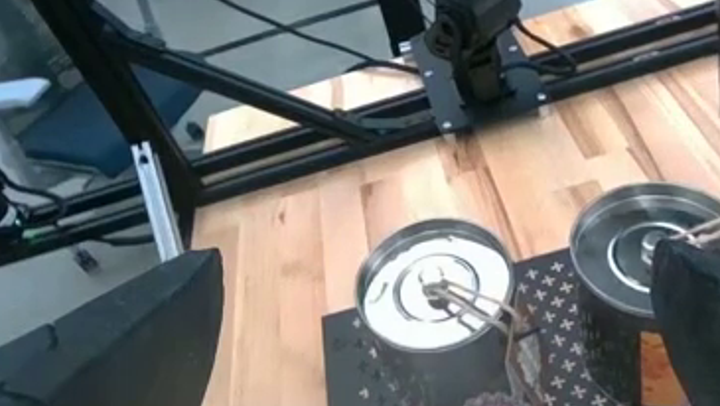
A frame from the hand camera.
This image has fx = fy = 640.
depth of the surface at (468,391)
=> approx. 291mm
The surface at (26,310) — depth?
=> approx. 1946mm
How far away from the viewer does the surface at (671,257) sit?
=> approx. 100mm
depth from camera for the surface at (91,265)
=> approx. 1965mm
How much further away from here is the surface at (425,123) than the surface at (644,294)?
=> approx. 446mm
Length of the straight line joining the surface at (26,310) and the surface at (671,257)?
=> approx. 2138mm
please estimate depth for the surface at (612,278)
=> approx. 280mm
